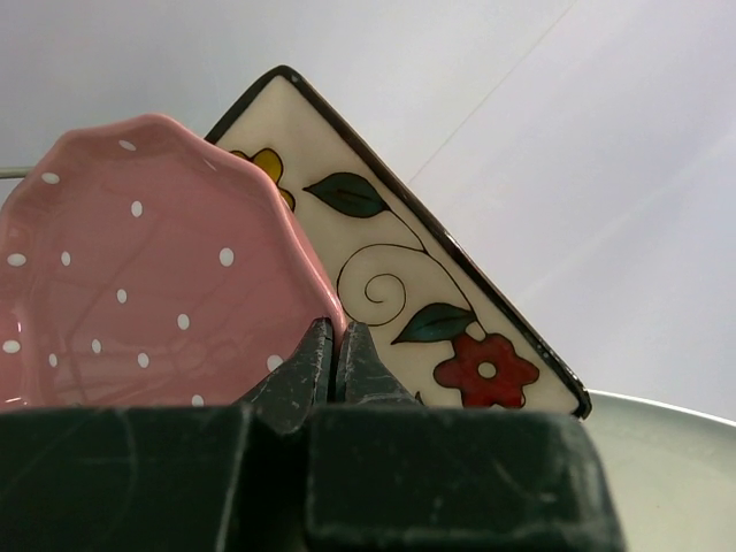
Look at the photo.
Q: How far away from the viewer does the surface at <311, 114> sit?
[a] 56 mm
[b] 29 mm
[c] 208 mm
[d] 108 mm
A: c
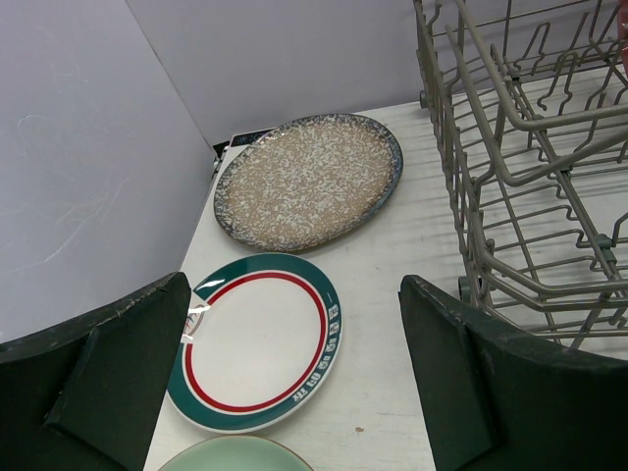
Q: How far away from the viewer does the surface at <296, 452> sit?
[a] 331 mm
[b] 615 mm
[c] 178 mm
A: a
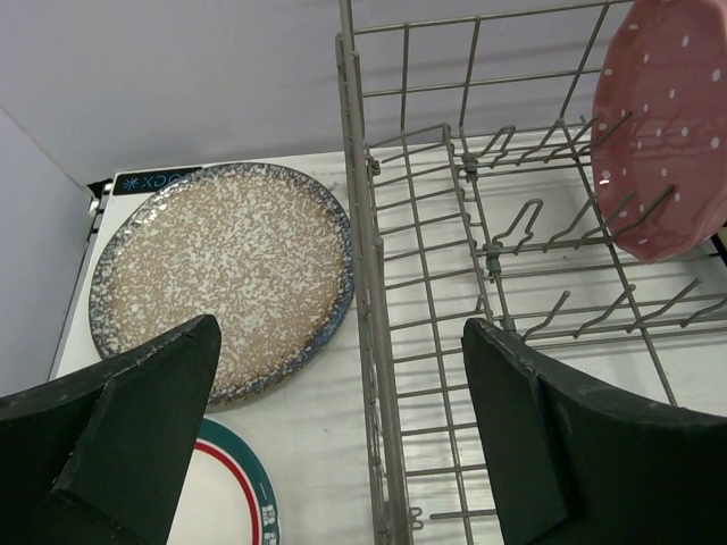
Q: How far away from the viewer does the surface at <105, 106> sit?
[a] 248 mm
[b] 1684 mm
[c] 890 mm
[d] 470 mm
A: d
